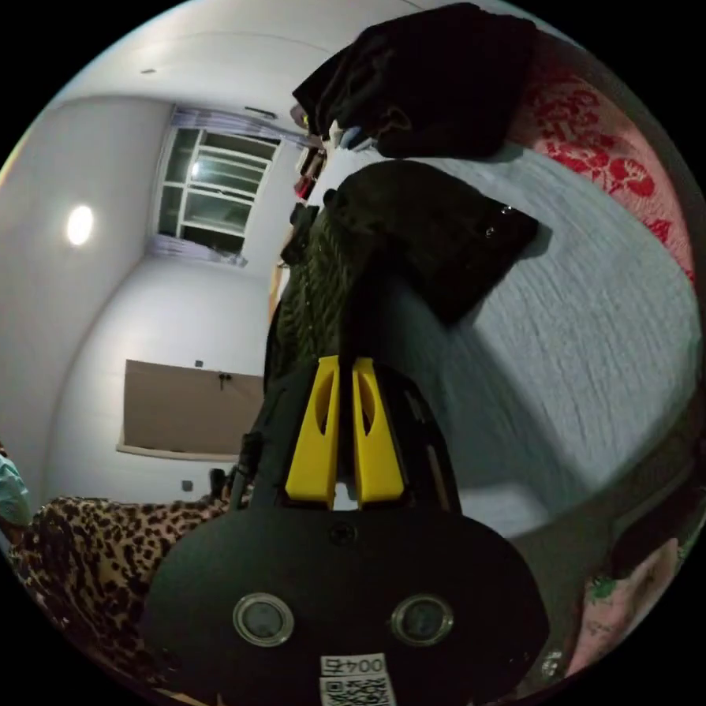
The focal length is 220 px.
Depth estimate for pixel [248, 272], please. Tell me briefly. 12.1ft.
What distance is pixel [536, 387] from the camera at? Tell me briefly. Roughly 0.5ft.
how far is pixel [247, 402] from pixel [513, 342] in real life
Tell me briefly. My estimate is 7.8ft.
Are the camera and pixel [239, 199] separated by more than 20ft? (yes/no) No
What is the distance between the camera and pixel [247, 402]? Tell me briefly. It's 6.9ft away.
